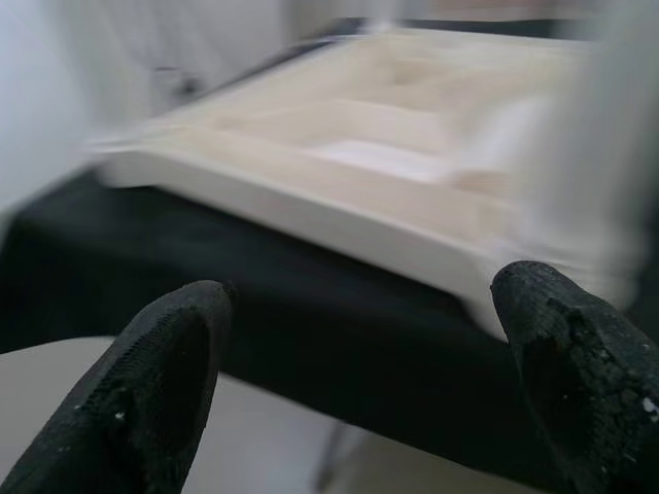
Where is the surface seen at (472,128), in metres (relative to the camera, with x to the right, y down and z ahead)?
(0.125, -0.103, 0.370)

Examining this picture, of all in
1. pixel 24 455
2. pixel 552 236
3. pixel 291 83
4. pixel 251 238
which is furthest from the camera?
pixel 291 83

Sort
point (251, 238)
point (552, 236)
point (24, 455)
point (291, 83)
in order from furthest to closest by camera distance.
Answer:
point (291, 83), point (251, 238), point (552, 236), point (24, 455)

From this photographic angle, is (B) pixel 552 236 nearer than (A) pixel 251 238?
Yes

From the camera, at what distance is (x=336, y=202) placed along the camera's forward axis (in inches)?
10.13

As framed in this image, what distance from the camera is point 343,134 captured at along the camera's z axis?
0.386 m

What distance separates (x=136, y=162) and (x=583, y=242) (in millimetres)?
300

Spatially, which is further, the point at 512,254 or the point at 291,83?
the point at 291,83

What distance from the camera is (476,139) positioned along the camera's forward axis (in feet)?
1.166

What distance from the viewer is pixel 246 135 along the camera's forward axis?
1.136ft

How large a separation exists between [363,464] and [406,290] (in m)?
0.700

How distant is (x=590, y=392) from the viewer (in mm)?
65

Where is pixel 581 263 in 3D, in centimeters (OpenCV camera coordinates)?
(11.6, 0.9, 19.4)

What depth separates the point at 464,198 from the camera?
0.807 ft

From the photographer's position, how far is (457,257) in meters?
0.217

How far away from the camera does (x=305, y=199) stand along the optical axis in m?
0.263

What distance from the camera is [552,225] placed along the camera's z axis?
0.198 metres

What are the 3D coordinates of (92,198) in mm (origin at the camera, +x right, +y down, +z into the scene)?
(-191, -37, 331)

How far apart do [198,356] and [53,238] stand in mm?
285

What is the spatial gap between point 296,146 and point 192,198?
0.103 metres

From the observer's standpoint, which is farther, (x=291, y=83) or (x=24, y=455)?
(x=291, y=83)

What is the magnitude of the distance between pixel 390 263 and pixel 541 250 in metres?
0.080

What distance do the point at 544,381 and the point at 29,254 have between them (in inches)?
14.00
